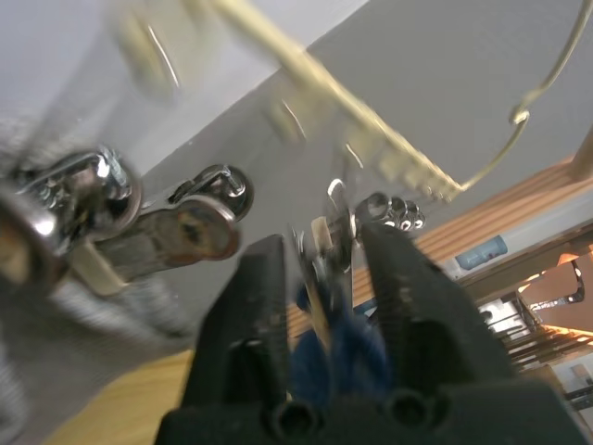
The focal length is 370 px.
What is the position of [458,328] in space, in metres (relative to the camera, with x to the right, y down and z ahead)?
(0.029, 0.019, 0.065)

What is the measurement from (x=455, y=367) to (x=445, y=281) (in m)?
0.021

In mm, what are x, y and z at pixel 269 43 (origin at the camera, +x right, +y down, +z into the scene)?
(-11, -70, 145)

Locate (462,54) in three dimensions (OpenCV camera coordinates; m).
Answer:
(0.294, -0.294, 0.641)

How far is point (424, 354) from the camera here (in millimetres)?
69

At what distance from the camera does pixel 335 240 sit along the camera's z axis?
116mm

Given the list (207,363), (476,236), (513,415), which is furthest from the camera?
(476,236)

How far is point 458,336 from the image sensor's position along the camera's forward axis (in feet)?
0.208

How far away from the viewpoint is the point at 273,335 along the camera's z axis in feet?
0.226

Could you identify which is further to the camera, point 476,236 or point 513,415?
point 476,236

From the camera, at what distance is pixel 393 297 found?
0.238 feet

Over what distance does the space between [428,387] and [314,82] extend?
0.414 feet

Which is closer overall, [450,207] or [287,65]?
[287,65]

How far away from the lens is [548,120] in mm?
486

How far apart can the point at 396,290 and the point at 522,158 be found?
0.506 metres

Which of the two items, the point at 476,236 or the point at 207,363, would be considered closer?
the point at 207,363

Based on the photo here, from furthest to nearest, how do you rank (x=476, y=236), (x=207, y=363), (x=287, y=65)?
(x=476, y=236) > (x=287, y=65) > (x=207, y=363)

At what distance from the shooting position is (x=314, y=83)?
15.5 centimetres

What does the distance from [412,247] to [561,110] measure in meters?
0.534

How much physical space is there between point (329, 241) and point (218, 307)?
4.9 centimetres

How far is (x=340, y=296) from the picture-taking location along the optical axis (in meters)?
0.114

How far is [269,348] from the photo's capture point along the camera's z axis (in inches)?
2.62

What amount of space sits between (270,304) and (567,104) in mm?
575
